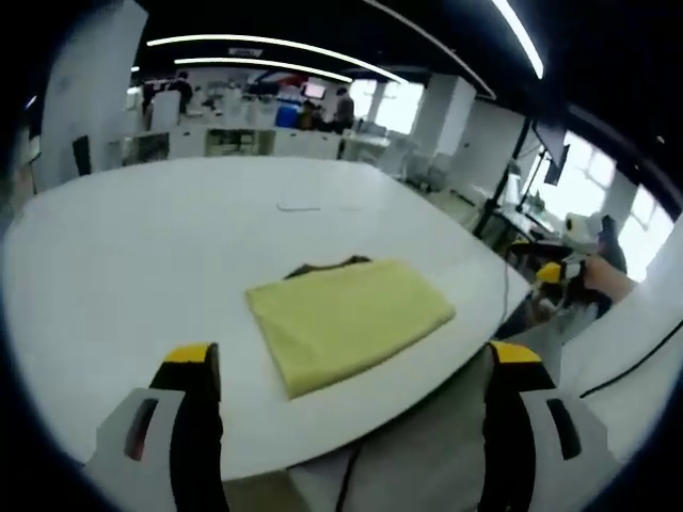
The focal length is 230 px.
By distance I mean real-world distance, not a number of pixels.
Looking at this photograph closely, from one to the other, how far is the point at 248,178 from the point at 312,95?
4.952m

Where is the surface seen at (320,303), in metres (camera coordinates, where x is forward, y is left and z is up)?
(0.379, 0.051, -0.090)

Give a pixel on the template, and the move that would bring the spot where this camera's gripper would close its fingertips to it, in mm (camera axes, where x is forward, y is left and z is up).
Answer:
(331,265), offset (361, 39, 20)

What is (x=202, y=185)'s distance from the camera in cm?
64.4

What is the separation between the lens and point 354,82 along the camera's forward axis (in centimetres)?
681.5

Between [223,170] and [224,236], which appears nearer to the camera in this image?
[224,236]

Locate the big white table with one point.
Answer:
[128, 267]

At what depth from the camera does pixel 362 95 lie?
22.435 feet

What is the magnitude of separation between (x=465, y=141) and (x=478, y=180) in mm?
1009

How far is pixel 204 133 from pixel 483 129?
5242mm

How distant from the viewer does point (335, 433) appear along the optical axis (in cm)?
21.1

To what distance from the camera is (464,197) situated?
15.592 ft

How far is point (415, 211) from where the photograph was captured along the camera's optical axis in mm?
898

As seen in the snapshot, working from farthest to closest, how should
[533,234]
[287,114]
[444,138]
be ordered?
[444,138]
[287,114]
[533,234]

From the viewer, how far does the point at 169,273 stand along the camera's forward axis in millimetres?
327

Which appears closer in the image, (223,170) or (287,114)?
(223,170)

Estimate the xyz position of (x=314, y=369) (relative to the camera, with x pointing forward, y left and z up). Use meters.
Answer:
(0.268, 0.048, -0.157)

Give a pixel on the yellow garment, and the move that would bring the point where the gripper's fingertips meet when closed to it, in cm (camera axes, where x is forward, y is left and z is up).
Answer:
(347, 321), offset (23.9, 0.3, -6.7)

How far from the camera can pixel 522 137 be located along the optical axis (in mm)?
742

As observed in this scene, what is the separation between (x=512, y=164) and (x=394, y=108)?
6.654 metres
